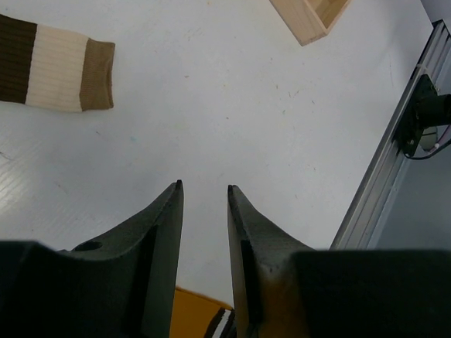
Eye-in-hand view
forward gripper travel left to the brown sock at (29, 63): 15.9 centimetres
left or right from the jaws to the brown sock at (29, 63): left
